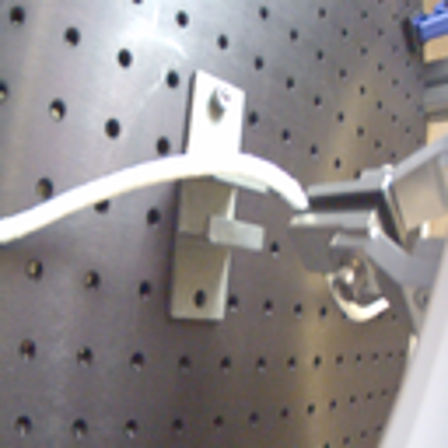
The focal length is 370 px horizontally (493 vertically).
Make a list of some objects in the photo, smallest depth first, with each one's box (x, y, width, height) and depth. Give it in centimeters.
- metal bracket: [172, 70, 90, 252], 14.8 cm
- metal pegboard: [0, 0, 424, 448], 15.0 cm
- blue plastic part: [413, 0, 35, 42], 29.8 cm

